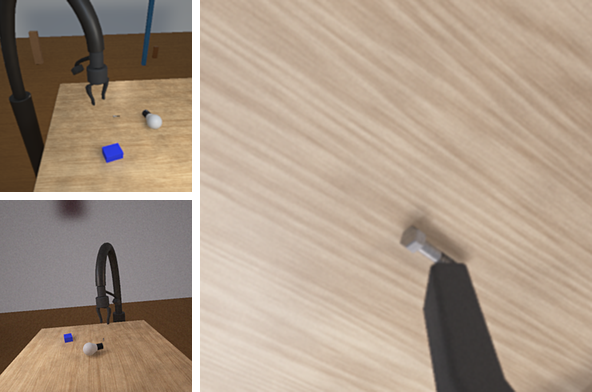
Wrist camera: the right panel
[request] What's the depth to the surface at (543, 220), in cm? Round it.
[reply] Around 21 centimeters.
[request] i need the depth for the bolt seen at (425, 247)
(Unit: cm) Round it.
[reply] Around 20 centimeters.
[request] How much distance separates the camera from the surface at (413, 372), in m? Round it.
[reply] Around 0.25 meters.
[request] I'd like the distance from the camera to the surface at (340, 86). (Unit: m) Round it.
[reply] Around 0.17 meters.
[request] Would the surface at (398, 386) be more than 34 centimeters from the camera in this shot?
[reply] No.
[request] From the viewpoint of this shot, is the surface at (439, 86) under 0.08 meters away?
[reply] No.
